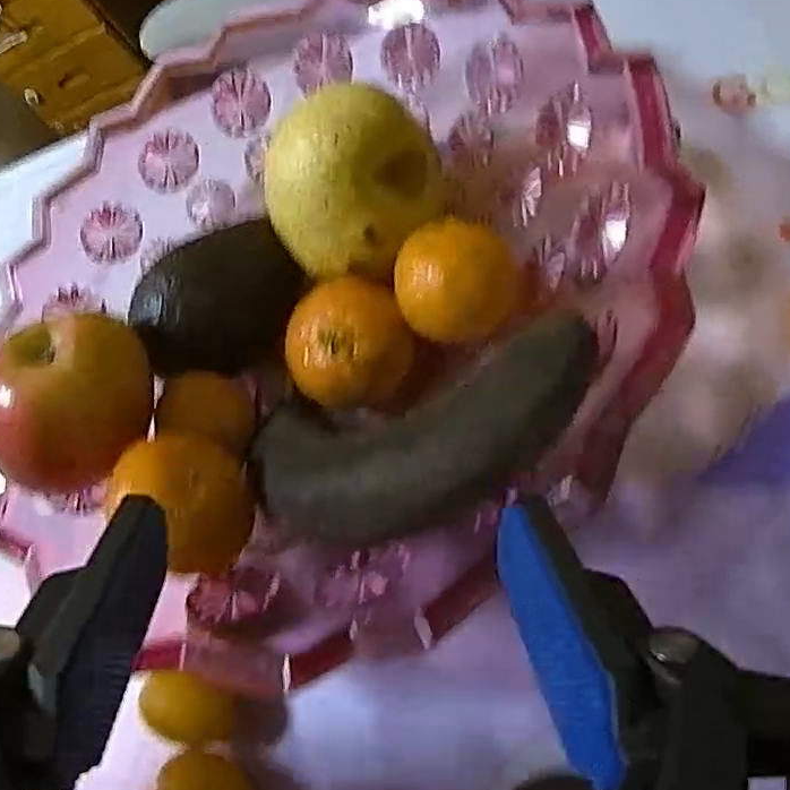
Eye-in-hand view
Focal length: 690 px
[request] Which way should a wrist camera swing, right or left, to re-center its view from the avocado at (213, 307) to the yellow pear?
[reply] right
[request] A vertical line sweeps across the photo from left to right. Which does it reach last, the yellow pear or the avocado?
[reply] the yellow pear
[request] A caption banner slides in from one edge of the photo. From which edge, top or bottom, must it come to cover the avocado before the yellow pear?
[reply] bottom
